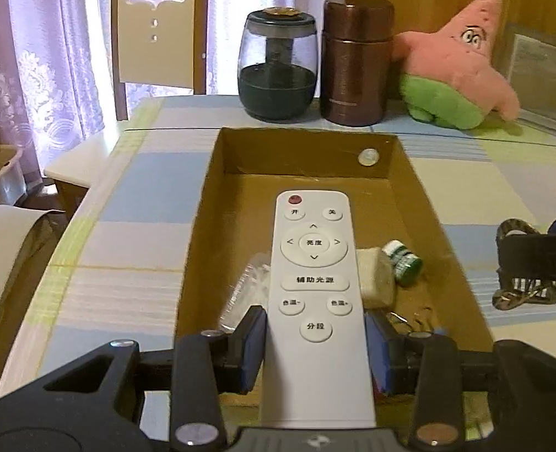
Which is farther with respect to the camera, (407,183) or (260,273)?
(407,183)

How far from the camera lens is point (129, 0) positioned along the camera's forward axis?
1134mm

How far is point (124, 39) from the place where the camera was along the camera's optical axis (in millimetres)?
1211

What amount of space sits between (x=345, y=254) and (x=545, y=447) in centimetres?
13.2

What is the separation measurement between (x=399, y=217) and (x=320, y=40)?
312 mm

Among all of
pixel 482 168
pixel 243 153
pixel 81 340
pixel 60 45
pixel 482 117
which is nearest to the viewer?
pixel 81 340

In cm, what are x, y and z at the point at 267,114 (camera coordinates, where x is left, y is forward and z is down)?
(1.8, 61.2, -17.0)

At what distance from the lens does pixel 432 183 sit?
0.498m

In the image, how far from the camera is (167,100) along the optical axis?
26.83 inches

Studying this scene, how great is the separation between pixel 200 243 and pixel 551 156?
0.568 m

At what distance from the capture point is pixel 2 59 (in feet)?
4.453

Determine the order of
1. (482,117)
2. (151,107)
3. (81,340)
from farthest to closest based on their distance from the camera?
(151,107) → (482,117) → (81,340)

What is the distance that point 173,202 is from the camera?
461mm

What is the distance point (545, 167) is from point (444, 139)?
17.0cm

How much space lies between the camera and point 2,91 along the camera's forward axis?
4.765 feet

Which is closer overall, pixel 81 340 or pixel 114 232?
pixel 81 340

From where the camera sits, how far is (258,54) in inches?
22.54

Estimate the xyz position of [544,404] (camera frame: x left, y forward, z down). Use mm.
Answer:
(-48, 58, 33)

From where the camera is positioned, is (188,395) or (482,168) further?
(482,168)

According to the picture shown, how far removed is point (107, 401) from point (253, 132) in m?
0.425

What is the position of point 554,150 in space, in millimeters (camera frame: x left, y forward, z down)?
(-464, 574, -127)

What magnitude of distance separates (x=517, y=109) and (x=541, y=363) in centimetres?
63.8

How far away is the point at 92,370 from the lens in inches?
3.30
